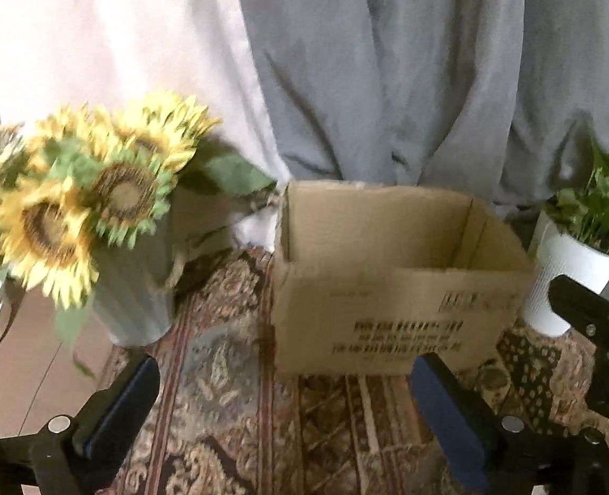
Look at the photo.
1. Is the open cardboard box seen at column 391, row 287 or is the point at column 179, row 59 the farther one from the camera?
point at column 179, row 59
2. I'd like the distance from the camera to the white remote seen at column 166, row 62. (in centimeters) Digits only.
Not visible.
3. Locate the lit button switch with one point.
Lit button switch not visible.
